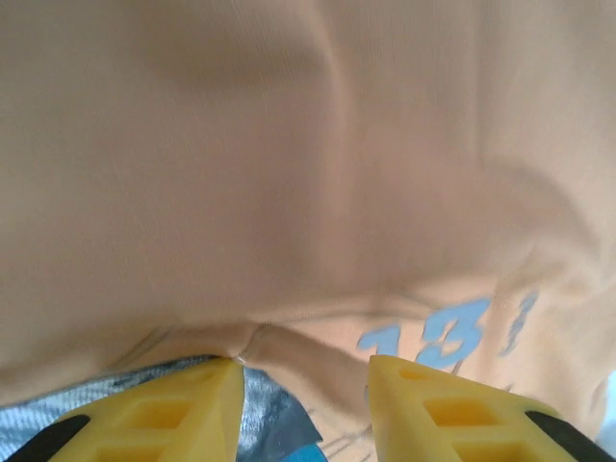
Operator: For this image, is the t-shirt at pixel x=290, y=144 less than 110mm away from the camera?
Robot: Yes
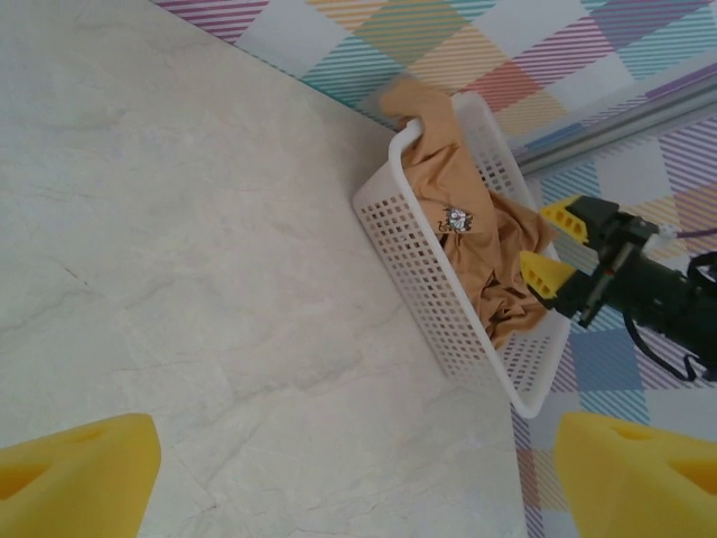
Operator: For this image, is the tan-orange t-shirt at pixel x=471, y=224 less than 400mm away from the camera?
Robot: No
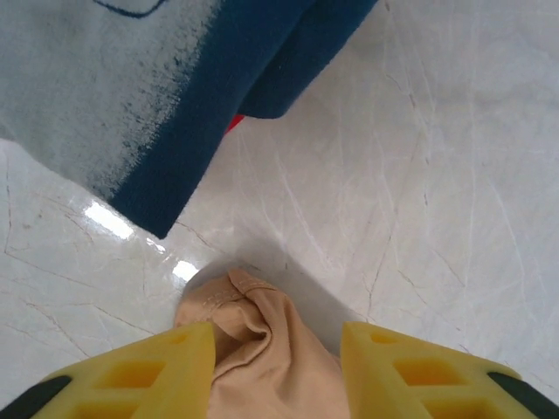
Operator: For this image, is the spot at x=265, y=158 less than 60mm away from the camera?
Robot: No
